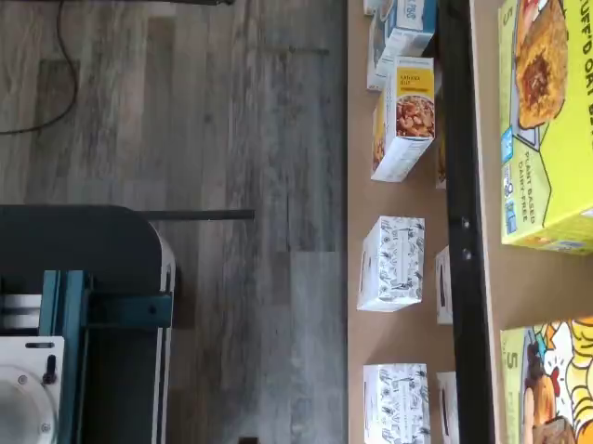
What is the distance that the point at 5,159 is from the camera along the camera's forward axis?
3.562ft

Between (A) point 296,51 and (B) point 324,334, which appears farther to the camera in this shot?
(A) point 296,51

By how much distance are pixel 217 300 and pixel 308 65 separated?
494 mm

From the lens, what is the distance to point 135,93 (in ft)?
3.638

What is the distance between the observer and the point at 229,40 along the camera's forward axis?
1133 mm

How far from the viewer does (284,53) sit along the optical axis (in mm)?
1127

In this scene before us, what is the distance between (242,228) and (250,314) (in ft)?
0.530

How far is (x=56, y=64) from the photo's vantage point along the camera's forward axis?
1125 millimetres

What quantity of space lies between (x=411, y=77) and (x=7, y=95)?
780mm

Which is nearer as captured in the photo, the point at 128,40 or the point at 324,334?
the point at 324,334

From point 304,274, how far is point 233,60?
0.449 metres

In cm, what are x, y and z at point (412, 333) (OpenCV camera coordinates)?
(19.5, 18.9, 94.0)

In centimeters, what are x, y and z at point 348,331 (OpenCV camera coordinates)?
(8.7, 18.5, 94.2)

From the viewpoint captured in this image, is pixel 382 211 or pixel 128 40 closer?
pixel 382 211

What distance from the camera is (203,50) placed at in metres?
1.127

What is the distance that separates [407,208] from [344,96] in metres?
0.262

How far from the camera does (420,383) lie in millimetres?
799

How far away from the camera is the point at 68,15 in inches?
45.13

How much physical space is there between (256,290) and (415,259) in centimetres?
33.0

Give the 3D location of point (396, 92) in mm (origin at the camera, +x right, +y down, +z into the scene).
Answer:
(153, -198, 860)

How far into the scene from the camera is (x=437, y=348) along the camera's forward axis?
3.061 ft
